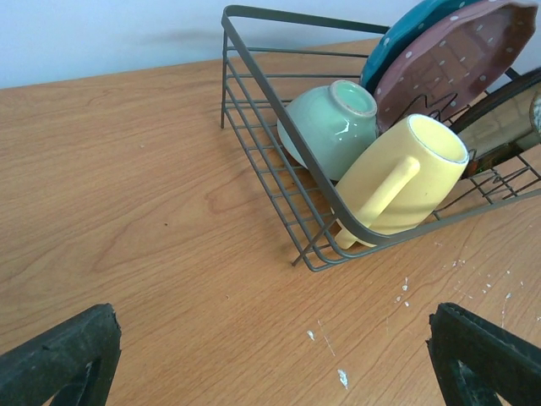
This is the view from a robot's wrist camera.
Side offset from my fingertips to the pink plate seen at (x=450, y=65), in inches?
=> Right 8 in.
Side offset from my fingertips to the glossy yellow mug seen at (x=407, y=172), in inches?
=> Right 4 in.
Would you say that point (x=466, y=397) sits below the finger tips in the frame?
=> Yes.
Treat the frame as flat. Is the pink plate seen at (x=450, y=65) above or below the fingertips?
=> Above.
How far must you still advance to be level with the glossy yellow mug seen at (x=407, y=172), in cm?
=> 16 cm.
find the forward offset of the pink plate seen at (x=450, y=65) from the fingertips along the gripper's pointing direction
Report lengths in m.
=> 0.33 m.
